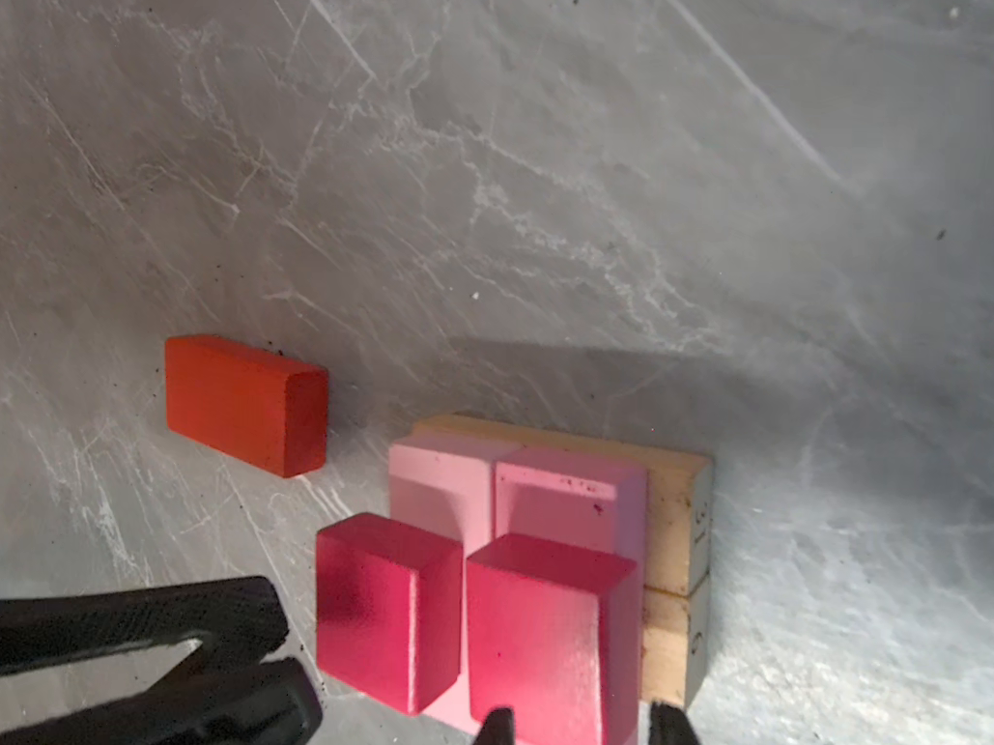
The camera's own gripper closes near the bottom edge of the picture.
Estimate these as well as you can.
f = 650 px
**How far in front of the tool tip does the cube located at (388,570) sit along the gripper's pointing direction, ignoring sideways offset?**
The cube located at (388,570): 0.039 meters.

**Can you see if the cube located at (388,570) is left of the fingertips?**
Yes.

